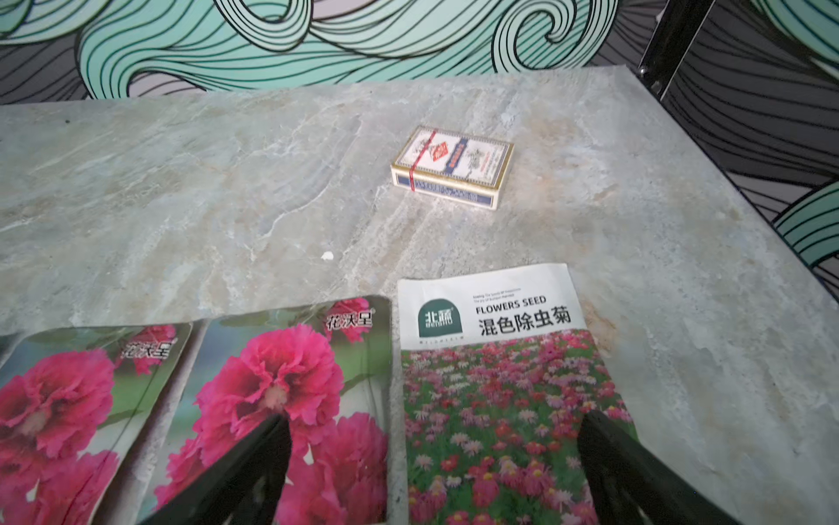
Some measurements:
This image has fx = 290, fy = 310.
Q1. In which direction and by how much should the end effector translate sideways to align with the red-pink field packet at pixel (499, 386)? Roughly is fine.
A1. right 4 cm

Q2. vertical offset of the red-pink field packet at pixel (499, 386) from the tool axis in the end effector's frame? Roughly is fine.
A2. down 4 cm

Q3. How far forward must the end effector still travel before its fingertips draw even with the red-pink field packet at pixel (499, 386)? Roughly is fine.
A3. 5 cm

